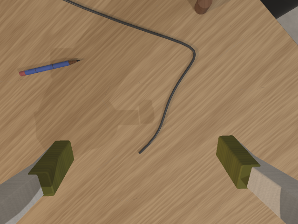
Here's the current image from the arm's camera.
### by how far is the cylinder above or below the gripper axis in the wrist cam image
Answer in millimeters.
Up by 113 millimeters.

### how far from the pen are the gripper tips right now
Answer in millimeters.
Approx. 255 millimeters.

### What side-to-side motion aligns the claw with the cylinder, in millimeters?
Right by 90 millimeters.

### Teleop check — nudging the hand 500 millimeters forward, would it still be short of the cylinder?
No.

